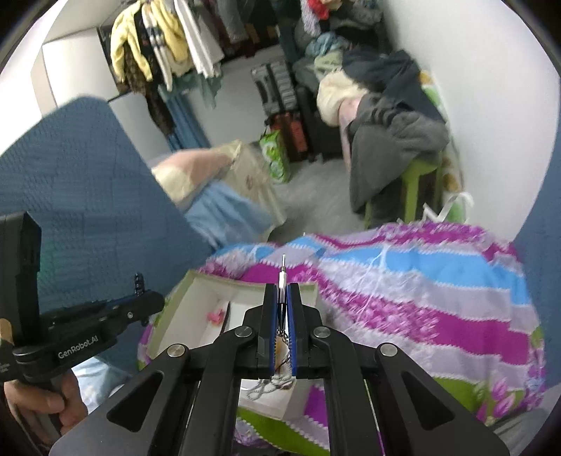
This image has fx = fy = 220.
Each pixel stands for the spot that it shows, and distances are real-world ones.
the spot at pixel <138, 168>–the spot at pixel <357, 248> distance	0.47 m.
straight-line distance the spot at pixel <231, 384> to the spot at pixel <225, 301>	0.39 m.
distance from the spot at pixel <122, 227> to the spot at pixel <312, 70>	1.44 m.
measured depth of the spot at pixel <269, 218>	0.74 m.
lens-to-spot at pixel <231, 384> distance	0.05 m.
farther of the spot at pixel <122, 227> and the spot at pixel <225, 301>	The spot at pixel <225, 301>.
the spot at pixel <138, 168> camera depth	0.33 m.
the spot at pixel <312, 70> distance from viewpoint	1.12 m.
